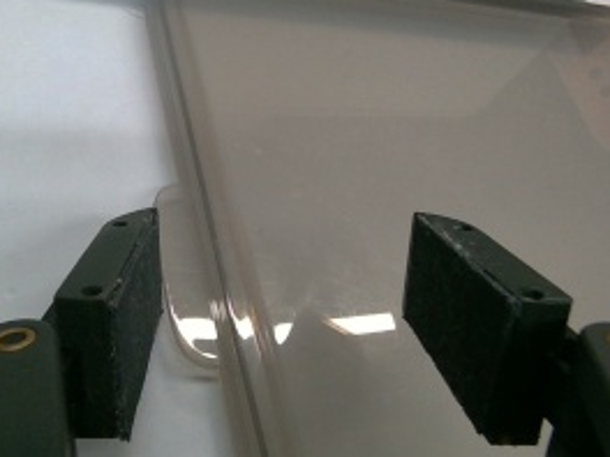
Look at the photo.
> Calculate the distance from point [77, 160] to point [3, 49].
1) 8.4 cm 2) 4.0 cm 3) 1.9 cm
2) 4.0 cm
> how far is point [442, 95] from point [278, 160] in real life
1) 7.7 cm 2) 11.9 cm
1) 7.7 cm
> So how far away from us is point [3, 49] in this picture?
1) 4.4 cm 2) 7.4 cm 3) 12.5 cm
3) 12.5 cm
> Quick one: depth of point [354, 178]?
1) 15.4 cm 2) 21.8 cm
1) 15.4 cm
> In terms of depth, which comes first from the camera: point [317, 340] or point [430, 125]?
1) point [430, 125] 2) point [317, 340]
2) point [317, 340]
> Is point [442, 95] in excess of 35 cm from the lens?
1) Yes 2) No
2) No
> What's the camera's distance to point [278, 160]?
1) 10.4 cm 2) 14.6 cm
2) 14.6 cm
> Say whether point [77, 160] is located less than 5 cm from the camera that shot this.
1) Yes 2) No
2) No
